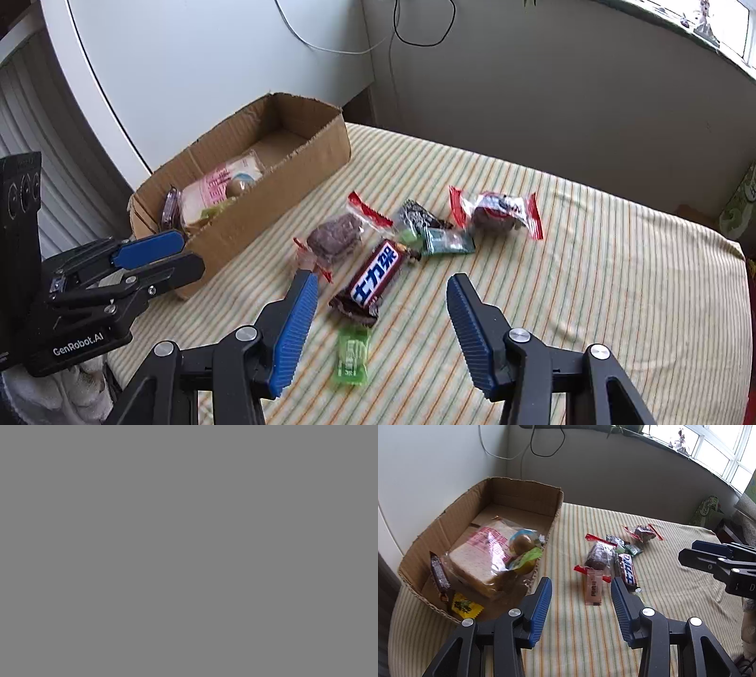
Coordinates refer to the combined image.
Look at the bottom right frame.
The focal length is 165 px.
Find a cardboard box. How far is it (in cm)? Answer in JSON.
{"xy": [521, 492], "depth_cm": 29.9}
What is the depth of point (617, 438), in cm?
59.2
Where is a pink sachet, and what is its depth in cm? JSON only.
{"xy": [593, 591], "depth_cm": 21.1}
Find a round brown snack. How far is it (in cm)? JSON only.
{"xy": [522, 543], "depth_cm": 18.6}
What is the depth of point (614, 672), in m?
0.141
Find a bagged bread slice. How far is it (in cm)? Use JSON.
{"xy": [481, 553], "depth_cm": 17.6}
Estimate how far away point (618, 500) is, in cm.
79.1
